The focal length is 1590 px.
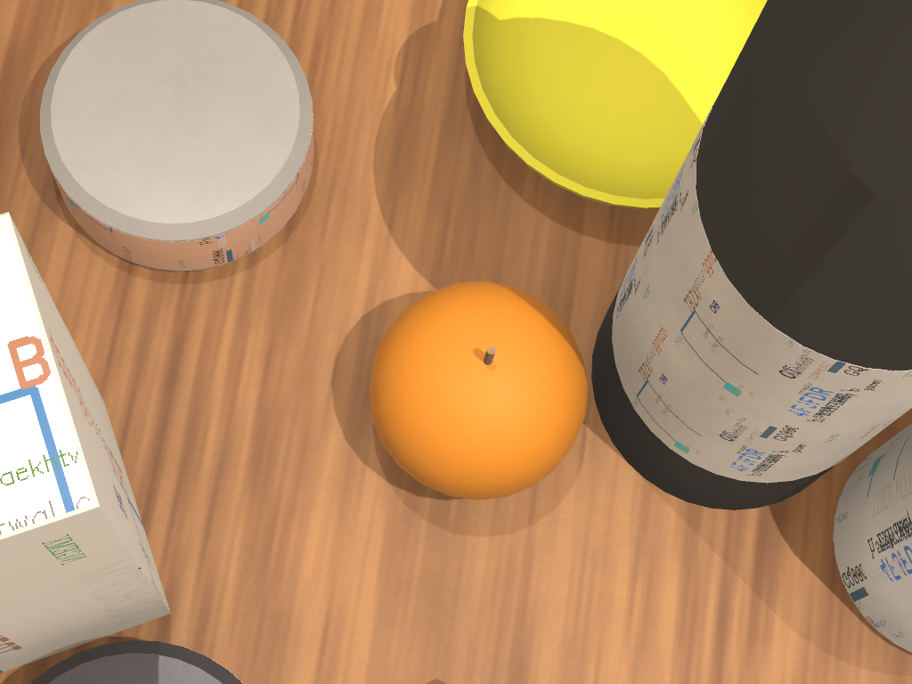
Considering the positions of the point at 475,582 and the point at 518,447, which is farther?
the point at 475,582

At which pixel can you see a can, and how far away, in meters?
(179, 132), 0.495 meters

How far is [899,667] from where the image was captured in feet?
1.629

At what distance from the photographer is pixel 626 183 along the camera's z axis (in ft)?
1.737

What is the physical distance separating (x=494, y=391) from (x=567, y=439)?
0.101 feet

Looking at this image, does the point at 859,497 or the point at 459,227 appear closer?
the point at 859,497

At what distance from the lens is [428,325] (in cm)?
46.0

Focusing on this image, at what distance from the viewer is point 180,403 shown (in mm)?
505

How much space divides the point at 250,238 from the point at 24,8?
0.120 m

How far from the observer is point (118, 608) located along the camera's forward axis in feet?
1.464

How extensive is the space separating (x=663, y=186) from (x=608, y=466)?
0.312 feet

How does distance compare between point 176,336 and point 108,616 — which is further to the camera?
point 176,336

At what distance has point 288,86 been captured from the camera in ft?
1.648

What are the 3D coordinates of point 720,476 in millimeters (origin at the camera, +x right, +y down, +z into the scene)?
(78, 40, 470)

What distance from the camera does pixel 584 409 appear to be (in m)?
0.475

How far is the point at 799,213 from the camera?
31.7 centimetres

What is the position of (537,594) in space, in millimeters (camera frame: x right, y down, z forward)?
(25, 78, 495)

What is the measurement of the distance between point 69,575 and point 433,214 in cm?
19.6
